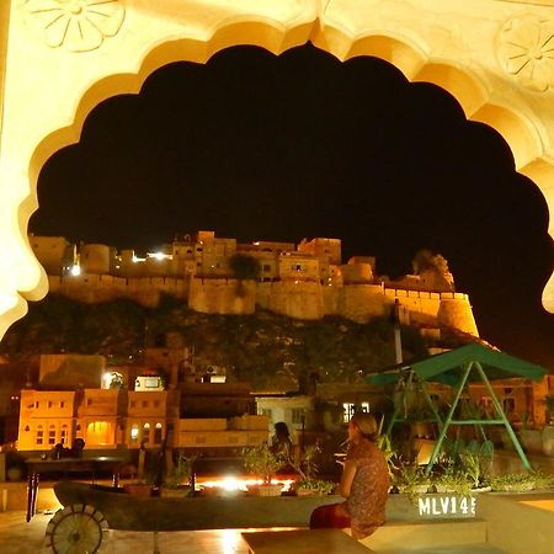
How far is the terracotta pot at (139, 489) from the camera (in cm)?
686.7
